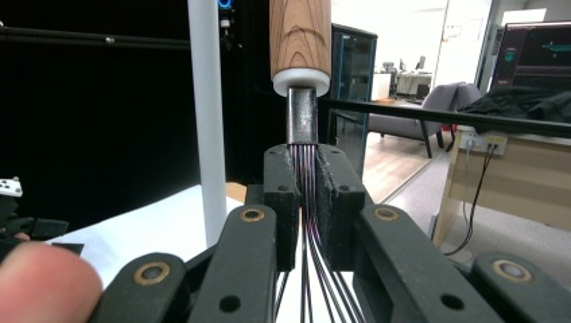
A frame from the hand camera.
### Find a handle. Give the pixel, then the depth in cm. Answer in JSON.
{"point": [300, 34], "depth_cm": 11.7}

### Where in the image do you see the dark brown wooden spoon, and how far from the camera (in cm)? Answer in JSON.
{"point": null, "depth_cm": null}

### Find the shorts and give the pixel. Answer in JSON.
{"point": null}

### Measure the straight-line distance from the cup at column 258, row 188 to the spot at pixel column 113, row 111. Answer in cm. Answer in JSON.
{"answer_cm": null}

